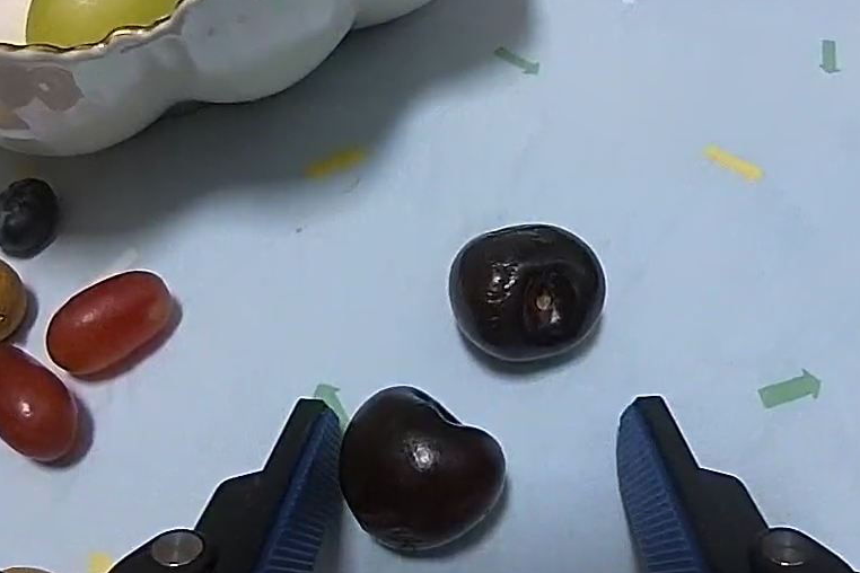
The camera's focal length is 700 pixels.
> Width of the dark fruit located at (420, 477) please.
Roughly 2.6 cm.
